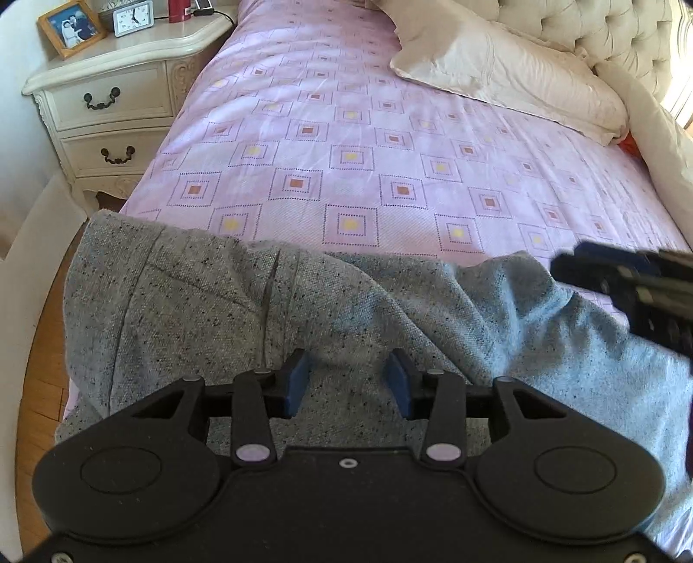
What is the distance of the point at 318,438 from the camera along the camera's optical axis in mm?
130

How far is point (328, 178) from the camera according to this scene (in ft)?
0.793

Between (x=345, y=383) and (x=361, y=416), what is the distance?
1.7 centimetres

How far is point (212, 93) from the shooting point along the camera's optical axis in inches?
11.86

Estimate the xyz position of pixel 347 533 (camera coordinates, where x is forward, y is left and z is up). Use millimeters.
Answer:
(41, 0, -40)

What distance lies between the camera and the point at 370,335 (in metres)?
0.142

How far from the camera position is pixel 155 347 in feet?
0.397

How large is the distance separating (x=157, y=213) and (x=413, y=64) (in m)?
0.424

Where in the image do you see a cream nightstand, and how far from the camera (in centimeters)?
[108,100], 48.5 centimeters

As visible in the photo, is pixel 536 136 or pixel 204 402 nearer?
pixel 204 402

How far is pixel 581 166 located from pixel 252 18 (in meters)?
0.695

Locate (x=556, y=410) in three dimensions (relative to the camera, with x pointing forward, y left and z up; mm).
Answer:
(70, -56, -34)

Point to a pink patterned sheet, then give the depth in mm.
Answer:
(368, 143), 277 mm

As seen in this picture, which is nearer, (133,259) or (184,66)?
(133,259)

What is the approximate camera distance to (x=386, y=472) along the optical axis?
56 mm

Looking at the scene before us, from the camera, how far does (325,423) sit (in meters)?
0.132

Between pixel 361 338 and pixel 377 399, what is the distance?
0.093 ft

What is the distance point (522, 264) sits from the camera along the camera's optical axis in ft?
0.548

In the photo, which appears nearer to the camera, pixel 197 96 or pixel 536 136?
pixel 197 96
